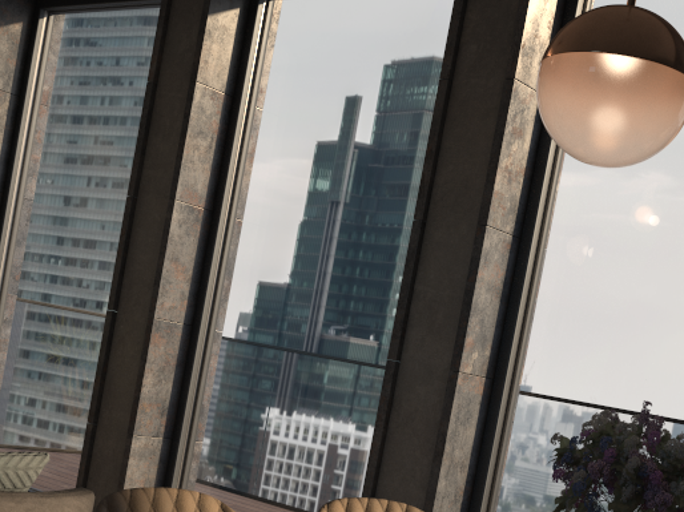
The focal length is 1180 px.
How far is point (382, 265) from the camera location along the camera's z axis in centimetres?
548

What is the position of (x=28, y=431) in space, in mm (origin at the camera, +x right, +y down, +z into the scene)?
(-1855, 1042, 7008)

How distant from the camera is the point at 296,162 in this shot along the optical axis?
5975mm

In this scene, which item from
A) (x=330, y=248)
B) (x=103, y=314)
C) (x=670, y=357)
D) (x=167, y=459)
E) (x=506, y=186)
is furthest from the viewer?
(x=103, y=314)

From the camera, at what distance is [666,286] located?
4534 millimetres

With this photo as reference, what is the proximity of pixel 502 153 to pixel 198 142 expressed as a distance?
1.91m

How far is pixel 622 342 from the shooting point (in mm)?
4606

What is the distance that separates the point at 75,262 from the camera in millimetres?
6996

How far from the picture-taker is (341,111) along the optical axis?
5.84 metres

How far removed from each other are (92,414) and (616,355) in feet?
9.51

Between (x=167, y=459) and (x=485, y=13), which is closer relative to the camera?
(x=485, y=13)

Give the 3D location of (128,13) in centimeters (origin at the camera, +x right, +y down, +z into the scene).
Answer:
(-121, -136, 707)

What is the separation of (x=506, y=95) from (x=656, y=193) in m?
0.73

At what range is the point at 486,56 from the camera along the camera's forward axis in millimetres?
4989

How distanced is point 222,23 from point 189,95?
412 millimetres

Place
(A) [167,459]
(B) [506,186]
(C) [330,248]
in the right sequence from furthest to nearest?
(A) [167,459] → (C) [330,248] → (B) [506,186]

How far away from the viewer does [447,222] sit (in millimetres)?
4947

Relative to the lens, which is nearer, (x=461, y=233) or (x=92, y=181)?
(x=461, y=233)

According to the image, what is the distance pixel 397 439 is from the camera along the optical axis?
490 centimetres

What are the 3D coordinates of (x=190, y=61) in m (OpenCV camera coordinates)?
(-0.76, -0.96, 6.21)

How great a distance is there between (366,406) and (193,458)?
1.17 meters

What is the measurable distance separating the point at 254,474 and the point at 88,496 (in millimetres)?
2735

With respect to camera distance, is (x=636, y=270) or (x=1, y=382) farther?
(x=1, y=382)
